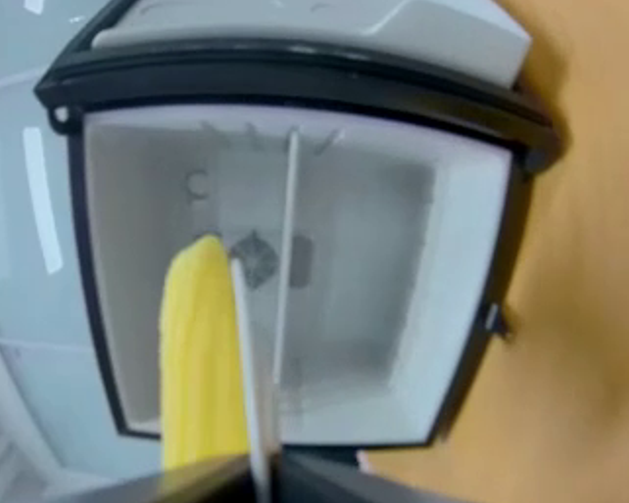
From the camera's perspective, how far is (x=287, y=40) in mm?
194

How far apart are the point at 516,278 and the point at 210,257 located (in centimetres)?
32.1

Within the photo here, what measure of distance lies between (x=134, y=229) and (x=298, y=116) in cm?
23.3

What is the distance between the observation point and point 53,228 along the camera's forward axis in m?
0.802

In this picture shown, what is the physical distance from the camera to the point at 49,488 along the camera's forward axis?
115.2cm

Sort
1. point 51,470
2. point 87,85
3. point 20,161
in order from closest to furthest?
1. point 87,85
2. point 20,161
3. point 51,470

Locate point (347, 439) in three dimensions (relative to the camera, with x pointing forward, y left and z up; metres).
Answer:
(0.340, -0.052, -0.243)

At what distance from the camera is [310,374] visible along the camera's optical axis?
465 millimetres

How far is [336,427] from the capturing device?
0.356 metres

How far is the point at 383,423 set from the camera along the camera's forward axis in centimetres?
37.3

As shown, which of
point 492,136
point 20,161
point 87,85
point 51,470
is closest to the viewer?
point 87,85

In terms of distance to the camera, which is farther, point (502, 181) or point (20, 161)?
point (20, 161)

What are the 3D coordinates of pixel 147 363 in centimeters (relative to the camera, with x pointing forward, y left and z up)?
(34.6, 23.0, -15.0)

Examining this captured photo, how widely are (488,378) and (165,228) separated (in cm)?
48.9

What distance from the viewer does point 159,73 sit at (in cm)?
19.2

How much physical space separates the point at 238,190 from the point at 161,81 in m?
0.259

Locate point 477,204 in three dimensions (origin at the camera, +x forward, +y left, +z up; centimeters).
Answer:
(31.8, -17.7, 5.5)

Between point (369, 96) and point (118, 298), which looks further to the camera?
point (118, 298)

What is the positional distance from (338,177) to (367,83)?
250 millimetres

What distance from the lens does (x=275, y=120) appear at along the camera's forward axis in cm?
24.7

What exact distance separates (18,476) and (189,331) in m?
2.617

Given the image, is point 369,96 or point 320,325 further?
point 320,325

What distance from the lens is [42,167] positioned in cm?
74.1
